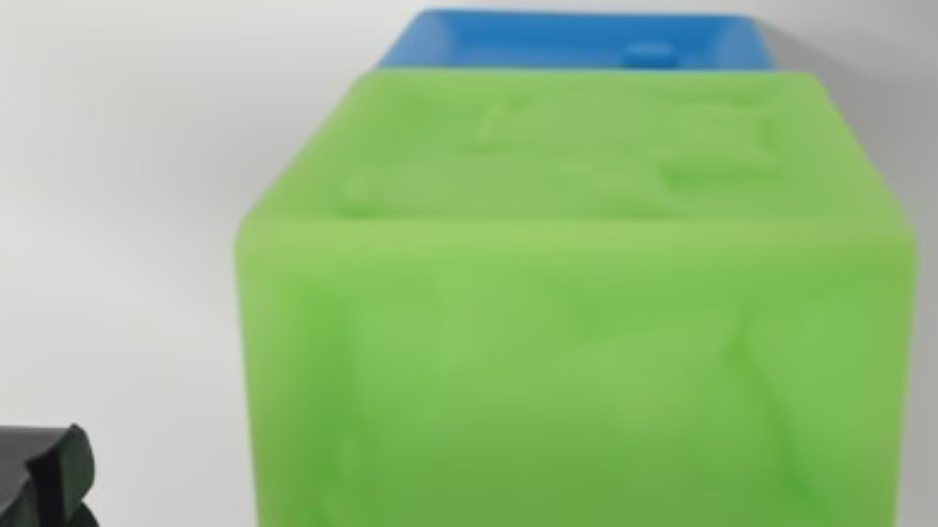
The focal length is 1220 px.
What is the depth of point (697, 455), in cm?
10.3
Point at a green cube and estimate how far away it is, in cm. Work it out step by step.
Position in the image: (578, 320)
Edge pixels: (250, 395), (900, 395)
Size in pixels = 900 - 250 = 650 px
Real size ~ 5.4 cm
Distance = focal length * real size / size in pixels = 1220 * 5.4 / 650 = 10.1 cm
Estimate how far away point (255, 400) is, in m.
0.10
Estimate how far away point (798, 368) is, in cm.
10.1
